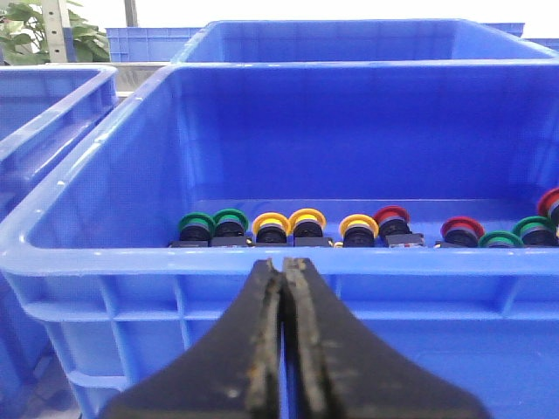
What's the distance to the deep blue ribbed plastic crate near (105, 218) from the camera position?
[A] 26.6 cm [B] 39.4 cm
A
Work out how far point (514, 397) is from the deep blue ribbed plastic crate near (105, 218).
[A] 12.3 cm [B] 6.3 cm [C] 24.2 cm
C
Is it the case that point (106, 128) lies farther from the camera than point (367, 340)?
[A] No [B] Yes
B
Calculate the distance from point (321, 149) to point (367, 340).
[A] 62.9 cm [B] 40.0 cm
B
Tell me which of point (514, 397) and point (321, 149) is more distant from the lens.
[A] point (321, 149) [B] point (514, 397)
A
